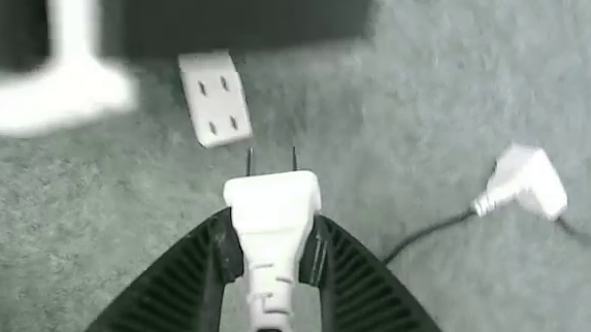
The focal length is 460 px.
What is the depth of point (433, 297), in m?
0.33
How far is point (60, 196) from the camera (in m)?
0.26
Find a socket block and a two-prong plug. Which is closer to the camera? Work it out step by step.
Socket block: pixel (212, 99), depth ≈ 25.3 cm
Two-prong plug: pixel (271, 201), depth ≈ 12.8 cm
Comparison: 12.8 < 25.3
Closer: two-prong plug
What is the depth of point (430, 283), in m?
0.33
